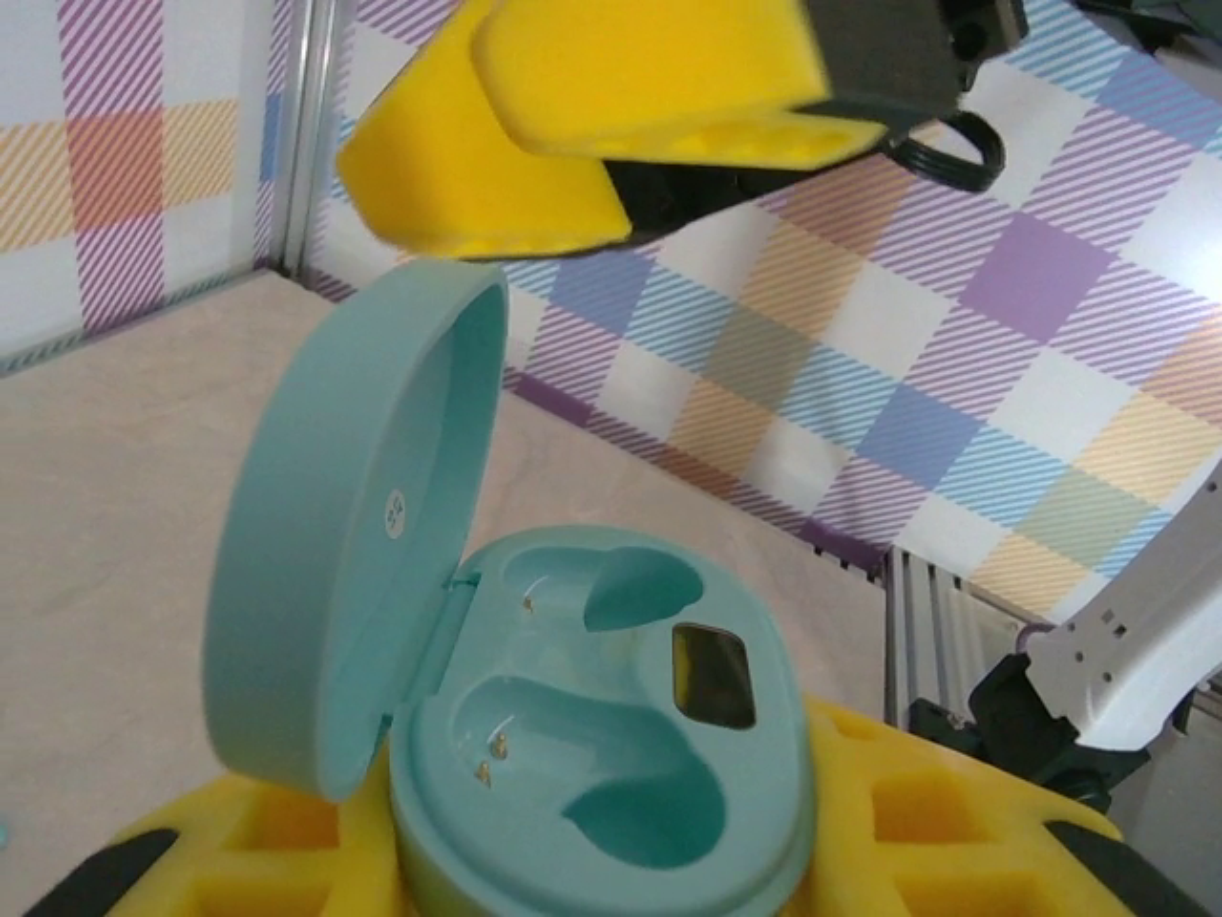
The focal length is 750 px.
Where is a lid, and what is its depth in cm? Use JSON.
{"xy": [358, 486], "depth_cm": 5.0}
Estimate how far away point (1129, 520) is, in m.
0.714
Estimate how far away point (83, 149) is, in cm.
55.3
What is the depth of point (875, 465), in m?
0.764
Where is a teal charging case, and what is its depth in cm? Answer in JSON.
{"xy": [579, 692], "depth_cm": 7.2}
